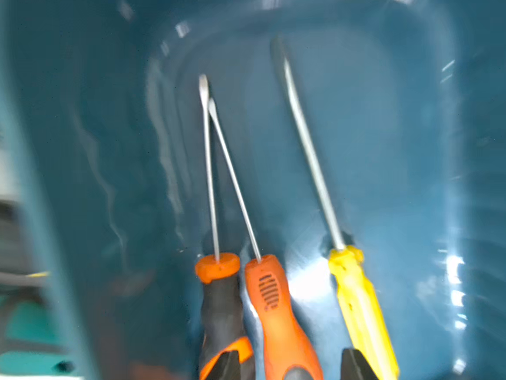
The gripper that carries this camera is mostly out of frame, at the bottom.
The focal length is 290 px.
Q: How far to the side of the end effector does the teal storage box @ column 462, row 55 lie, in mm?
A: Right: 77 mm
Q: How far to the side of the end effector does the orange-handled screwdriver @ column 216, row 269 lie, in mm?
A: Left: 35 mm
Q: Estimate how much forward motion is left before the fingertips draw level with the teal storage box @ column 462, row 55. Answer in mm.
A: 83 mm
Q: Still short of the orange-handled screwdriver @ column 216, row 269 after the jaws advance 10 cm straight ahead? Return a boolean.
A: False
